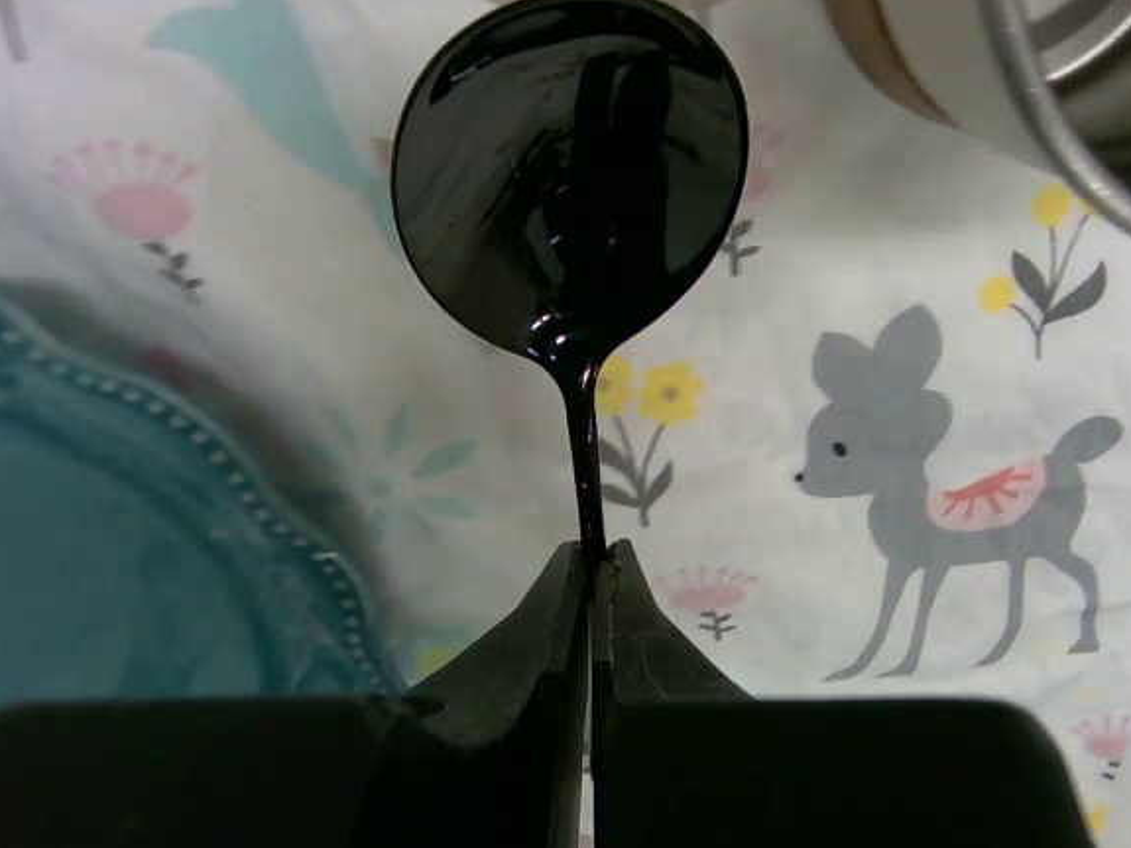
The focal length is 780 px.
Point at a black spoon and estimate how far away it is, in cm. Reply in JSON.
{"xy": [567, 174], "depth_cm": 10.5}
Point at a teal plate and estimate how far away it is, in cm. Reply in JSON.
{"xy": [156, 573], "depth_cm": 17.9}
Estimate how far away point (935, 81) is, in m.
0.09
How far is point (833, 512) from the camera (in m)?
0.18
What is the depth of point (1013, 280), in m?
0.15
